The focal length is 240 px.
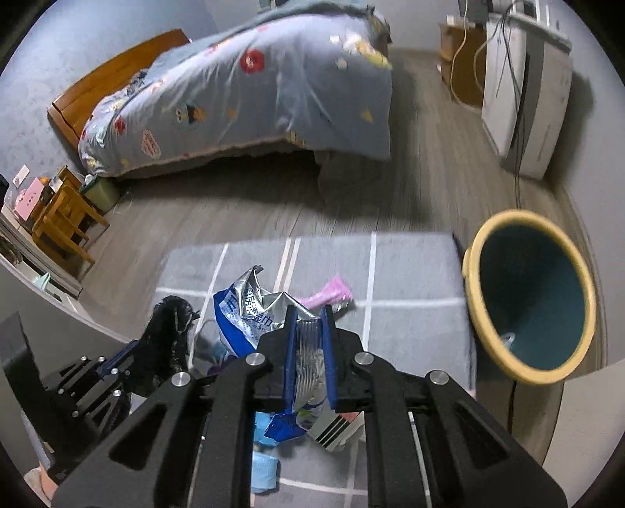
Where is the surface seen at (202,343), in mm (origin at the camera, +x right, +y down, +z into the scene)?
(-160, 130, 315)

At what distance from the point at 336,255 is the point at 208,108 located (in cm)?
63.7

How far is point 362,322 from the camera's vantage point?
284 mm

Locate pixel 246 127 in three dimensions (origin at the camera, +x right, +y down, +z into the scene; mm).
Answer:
(-184, -376, 616)

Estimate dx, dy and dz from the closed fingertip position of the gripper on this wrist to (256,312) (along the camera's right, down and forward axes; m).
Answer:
(-0.041, 0.006, 0.047)

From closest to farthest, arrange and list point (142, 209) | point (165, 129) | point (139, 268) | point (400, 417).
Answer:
point (400, 417) < point (165, 129) < point (139, 268) < point (142, 209)

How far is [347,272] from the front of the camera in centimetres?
32.7

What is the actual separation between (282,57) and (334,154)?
30.9 centimetres

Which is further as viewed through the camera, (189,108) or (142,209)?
(142,209)

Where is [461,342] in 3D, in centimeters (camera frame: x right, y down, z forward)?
(18.0, 10.3, 23.1)

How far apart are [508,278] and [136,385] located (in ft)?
1.932

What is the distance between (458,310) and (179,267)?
1.512 ft

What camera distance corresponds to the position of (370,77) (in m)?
0.402

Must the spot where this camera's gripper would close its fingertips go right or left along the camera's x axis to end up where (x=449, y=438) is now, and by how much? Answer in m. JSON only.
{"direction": "right", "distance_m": 0.035}

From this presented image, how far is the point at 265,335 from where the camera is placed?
9.6 cm

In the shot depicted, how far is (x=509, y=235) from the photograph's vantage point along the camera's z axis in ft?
0.935

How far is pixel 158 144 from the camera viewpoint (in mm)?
790

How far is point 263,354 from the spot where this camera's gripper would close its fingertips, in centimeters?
4.8

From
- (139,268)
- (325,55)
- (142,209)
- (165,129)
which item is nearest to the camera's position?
(325,55)

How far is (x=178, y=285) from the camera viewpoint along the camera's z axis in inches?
15.09

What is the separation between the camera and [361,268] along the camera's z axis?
32.3 cm

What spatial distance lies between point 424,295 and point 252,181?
0.781m

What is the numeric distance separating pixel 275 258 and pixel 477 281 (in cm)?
28.6

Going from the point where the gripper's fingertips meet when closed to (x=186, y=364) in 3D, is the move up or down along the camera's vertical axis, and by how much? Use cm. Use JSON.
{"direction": "down", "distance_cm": 8.5}

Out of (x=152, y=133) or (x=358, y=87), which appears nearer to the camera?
(x=358, y=87)

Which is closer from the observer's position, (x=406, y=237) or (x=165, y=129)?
(x=406, y=237)

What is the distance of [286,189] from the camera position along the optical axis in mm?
804
